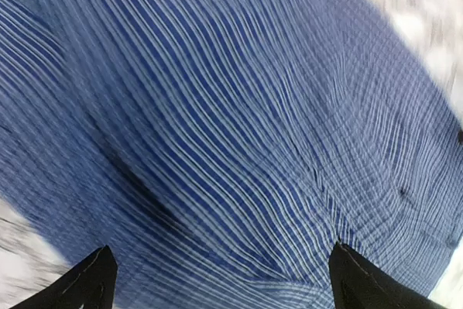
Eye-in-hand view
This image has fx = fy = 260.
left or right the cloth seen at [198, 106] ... left
